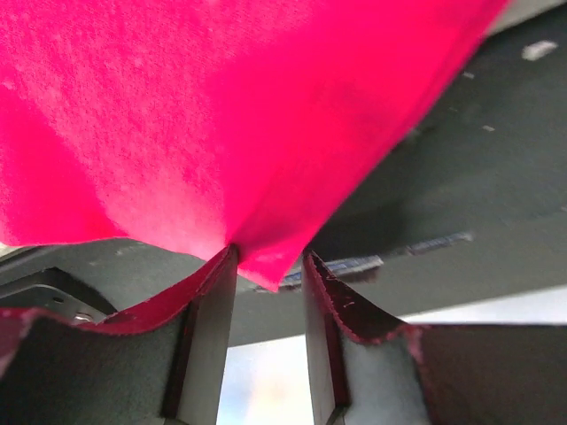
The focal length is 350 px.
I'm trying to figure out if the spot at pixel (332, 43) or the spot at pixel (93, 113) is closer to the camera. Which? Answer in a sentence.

The spot at pixel (332, 43) is closer to the camera.

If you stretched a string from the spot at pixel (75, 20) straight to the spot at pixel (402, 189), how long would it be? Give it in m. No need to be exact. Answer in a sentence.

It's about 0.11 m.

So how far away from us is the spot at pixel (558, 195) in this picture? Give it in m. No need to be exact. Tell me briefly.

0.11 m, roughly.

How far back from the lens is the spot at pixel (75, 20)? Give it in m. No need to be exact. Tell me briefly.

0.09 m, roughly.

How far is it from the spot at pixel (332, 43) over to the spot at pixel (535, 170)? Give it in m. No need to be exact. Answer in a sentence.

It comes to 0.08 m.

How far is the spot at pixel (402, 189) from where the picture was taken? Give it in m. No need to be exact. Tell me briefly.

Looks like 0.12 m.

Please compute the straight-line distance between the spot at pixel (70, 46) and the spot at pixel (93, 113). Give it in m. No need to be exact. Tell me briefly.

Looks like 0.02 m.

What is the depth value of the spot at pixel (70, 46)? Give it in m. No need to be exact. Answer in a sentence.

That's 0.09 m.

